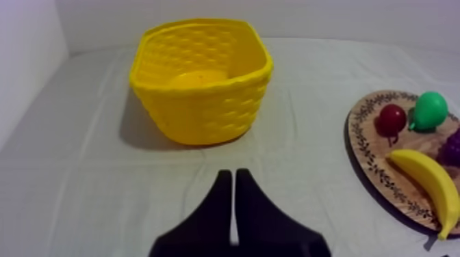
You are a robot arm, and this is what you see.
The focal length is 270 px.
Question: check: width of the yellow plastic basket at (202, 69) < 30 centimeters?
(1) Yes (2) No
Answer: 1

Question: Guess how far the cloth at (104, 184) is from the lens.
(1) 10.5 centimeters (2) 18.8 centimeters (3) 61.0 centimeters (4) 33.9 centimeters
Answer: 4

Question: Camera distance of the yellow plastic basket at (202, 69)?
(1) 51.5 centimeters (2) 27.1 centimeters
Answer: 1

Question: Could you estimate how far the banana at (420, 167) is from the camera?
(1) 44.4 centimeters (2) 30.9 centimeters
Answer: 2

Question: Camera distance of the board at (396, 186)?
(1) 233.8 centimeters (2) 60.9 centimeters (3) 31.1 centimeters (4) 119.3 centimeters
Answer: 3

